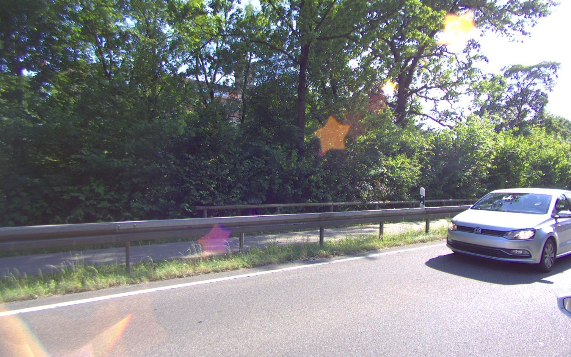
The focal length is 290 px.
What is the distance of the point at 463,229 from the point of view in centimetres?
908

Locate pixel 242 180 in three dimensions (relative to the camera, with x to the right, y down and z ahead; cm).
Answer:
(-149, -1, 961)

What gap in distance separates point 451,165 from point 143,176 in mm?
15040

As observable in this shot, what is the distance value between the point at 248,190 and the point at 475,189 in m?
12.3

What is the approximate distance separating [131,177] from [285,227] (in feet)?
14.8

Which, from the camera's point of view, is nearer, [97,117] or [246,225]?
[246,225]

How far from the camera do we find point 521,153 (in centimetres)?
1779

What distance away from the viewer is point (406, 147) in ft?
53.8

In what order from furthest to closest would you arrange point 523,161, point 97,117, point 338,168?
1. point 523,161
2. point 338,168
3. point 97,117

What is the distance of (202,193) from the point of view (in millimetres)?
8414

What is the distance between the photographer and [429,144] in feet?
51.6

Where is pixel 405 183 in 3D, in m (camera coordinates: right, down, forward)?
(5.19, 0.12, 12.86)

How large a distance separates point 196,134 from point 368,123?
7940 millimetres

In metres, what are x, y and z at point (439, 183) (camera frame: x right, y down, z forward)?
(7.97, 0.16, 15.33)

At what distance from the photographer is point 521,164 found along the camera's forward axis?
59.7ft

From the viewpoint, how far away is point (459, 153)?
611 inches

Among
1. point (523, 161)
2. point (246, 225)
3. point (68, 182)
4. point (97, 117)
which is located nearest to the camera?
point (246, 225)

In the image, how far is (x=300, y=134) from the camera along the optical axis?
1238 cm

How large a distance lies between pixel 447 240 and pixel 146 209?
26.1 feet

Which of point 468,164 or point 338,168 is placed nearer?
point 338,168

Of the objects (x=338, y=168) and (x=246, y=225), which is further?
(x=338, y=168)

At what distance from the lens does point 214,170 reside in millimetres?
8701

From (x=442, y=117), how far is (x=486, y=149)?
25.7ft
